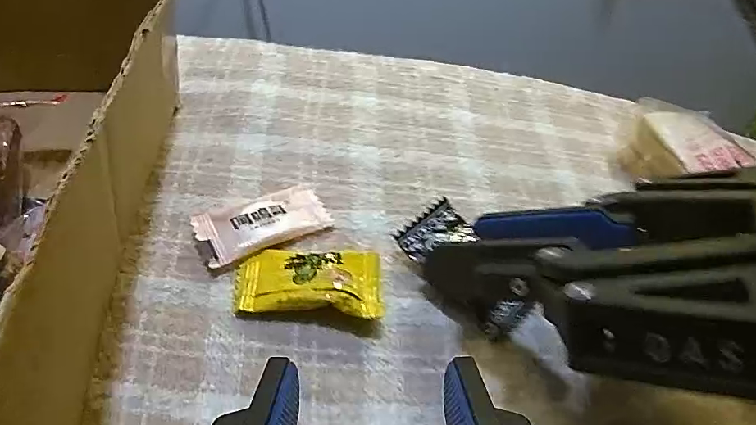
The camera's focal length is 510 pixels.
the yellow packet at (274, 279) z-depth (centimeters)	15.8
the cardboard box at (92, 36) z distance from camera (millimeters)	189
